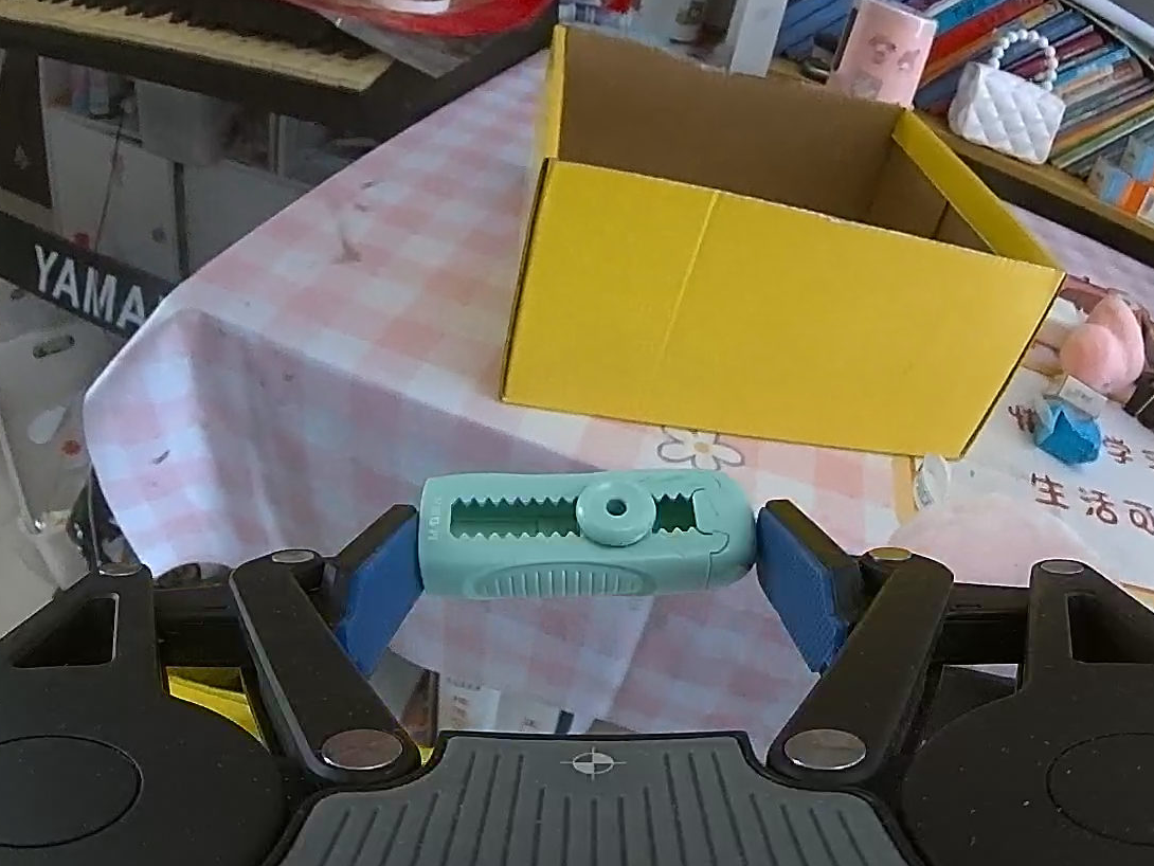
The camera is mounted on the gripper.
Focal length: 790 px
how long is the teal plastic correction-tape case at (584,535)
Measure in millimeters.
57 millimeters.

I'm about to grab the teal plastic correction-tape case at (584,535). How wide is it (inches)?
0.8 inches.

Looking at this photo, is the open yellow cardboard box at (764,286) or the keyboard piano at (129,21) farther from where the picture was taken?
The keyboard piano.

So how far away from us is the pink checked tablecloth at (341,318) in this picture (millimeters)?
367 millimeters.

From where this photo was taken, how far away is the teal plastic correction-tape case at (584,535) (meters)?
0.130 meters.

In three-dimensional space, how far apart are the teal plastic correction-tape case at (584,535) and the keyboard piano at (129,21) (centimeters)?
77.3 centimeters.

